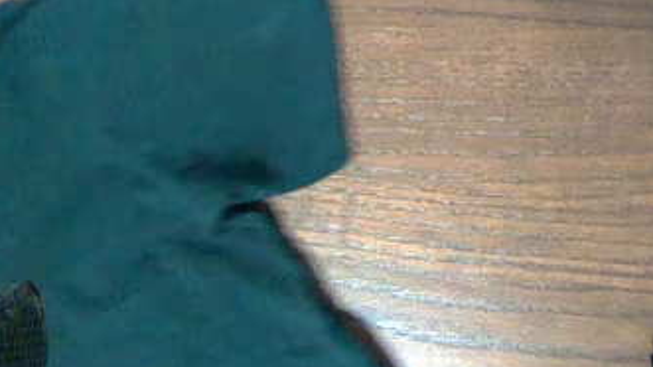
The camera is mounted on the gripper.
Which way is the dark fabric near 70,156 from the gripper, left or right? Left, no doubt.
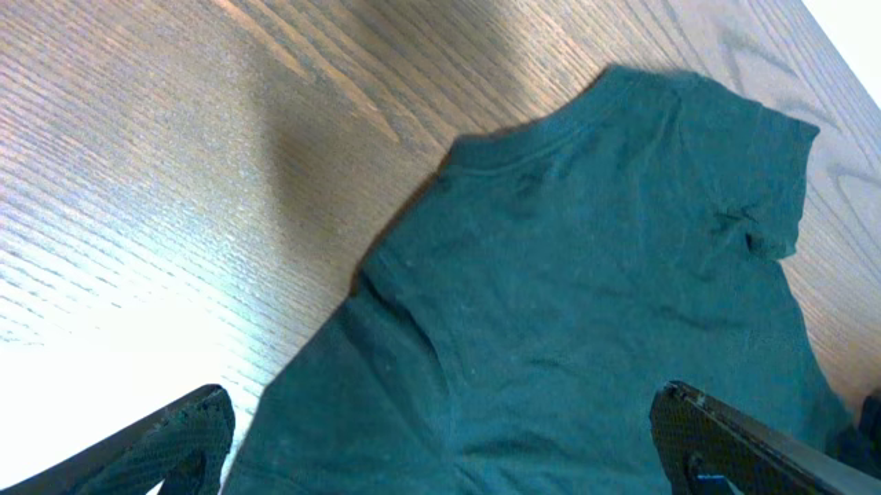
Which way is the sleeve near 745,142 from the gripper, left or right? Right, no doubt.
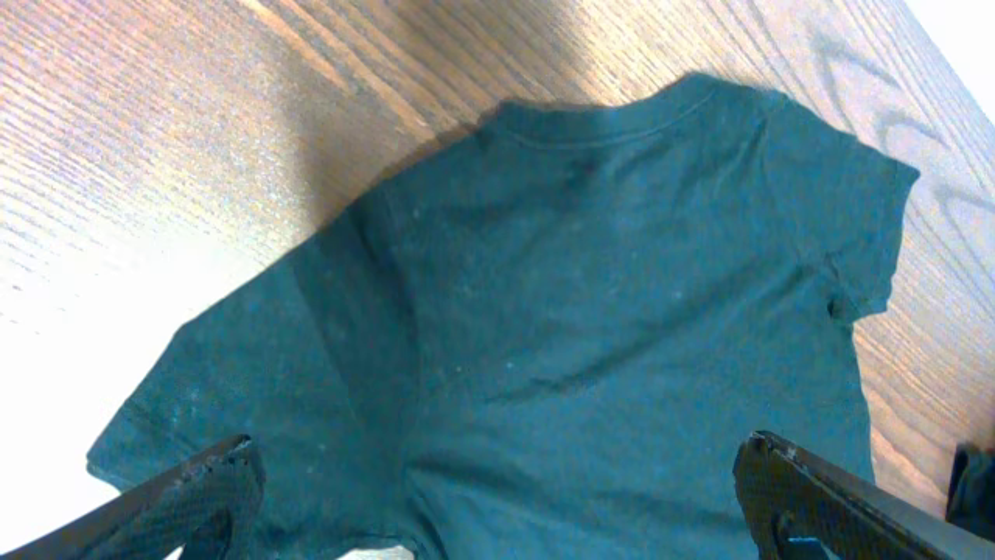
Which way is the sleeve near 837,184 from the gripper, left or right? Right, no doubt.
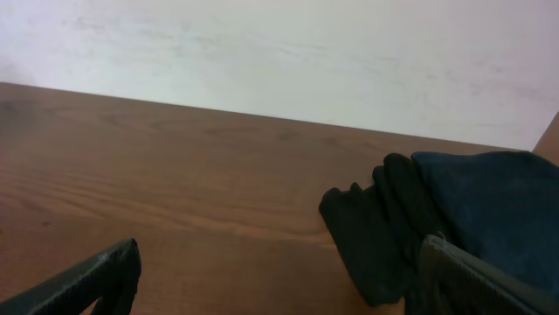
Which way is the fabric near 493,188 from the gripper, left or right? Right, no doubt.
